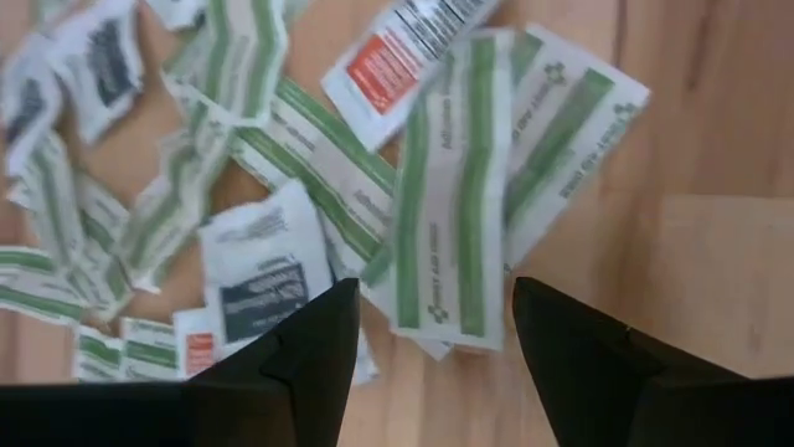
What move in the plane at right angles to the fingers makes the tool tip face the green-and-white strip packet at pixel 453,186 head-on? Reply in plain English. Answer: The move is 0.004 m to the right and 0.025 m up.
The green-and-white strip packet at pixel 453,186 — how far ahead of the fingertips along the approach axis? Reply in plain English. Answer: About 0.018 m.
